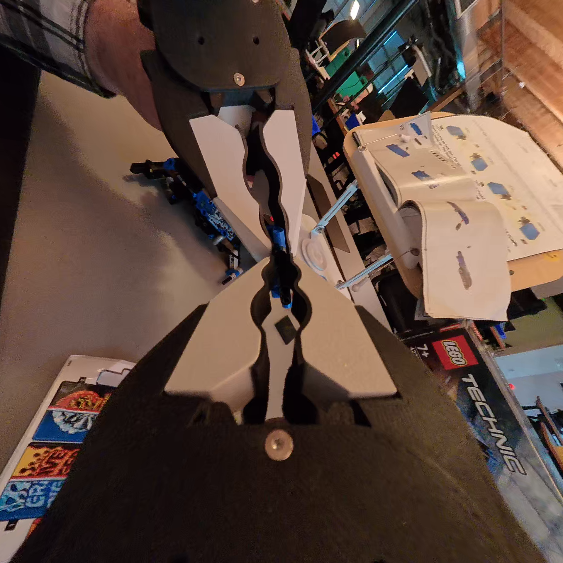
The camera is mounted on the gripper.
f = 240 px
I need to know: is the open booklet at (x=457, y=213) nearer the camera than the spot at (x=467, y=335) is? (Y/N) -> N
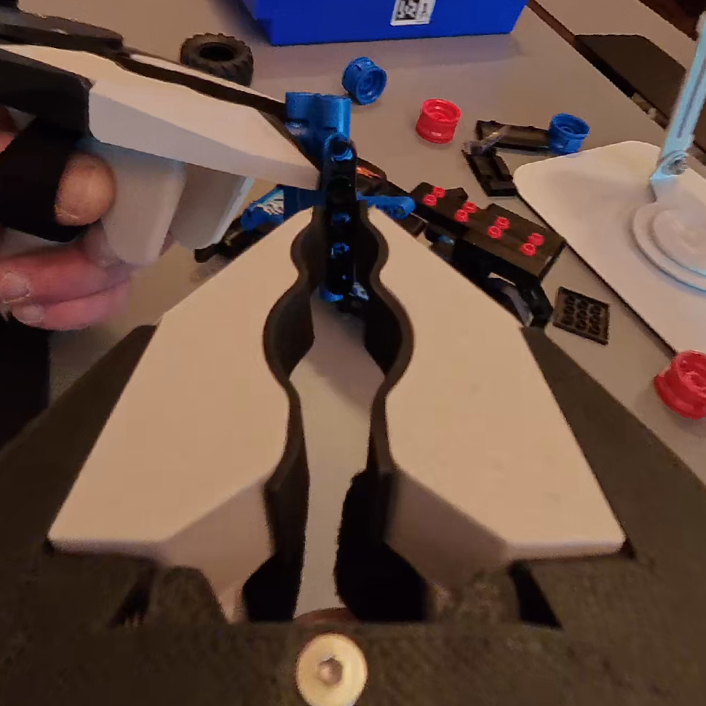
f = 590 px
I need to know: is the spot at (x=457, y=648) nearer the camera than the spot at (x=147, y=155) is? (Y/N) -> Y
